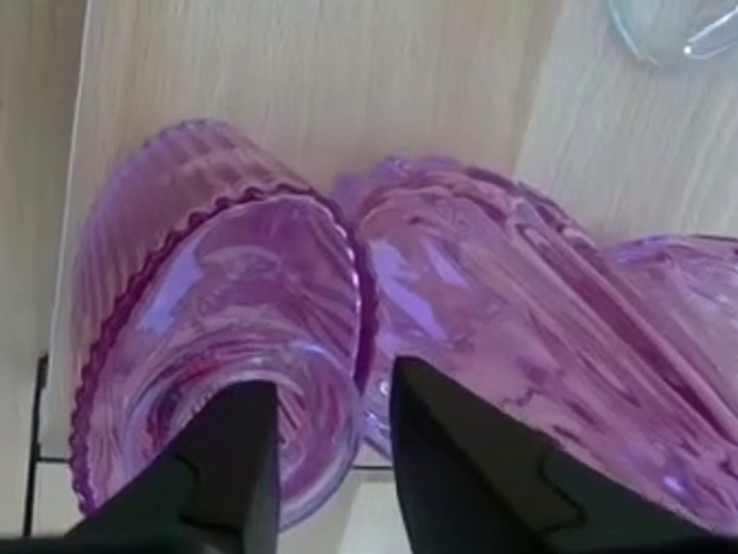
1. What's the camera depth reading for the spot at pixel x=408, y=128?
about 17.6 cm
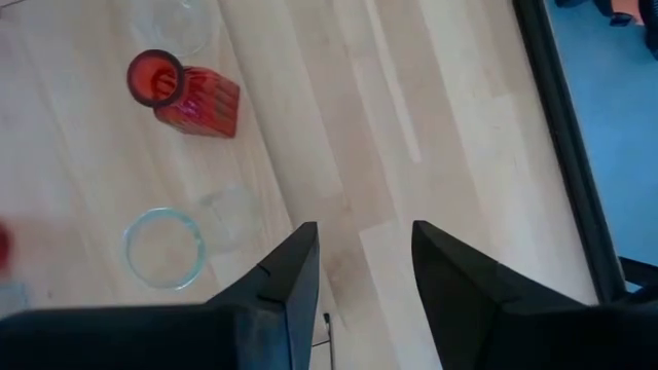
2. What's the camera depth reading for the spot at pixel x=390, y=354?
about 37.8 cm
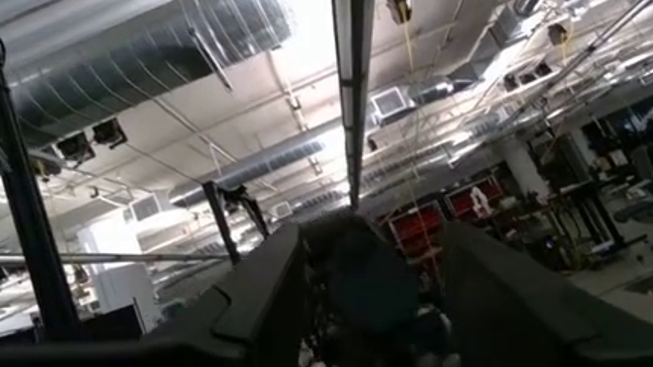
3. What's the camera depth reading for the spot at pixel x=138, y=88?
about 260.1 cm
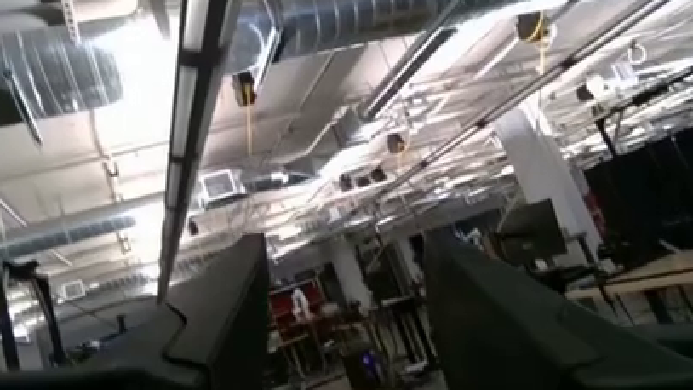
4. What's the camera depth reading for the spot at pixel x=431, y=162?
about 586.1 cm
